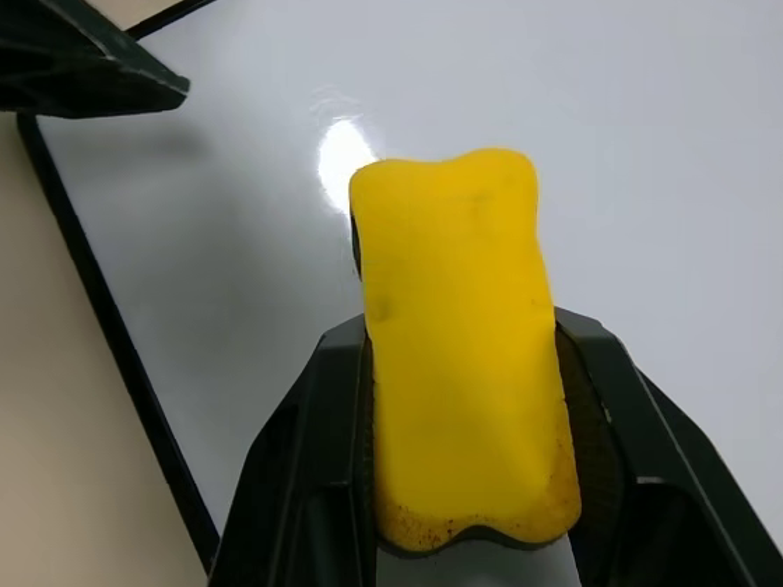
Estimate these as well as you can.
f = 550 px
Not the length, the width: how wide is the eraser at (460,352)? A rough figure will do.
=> I'd put it at 3 cm.
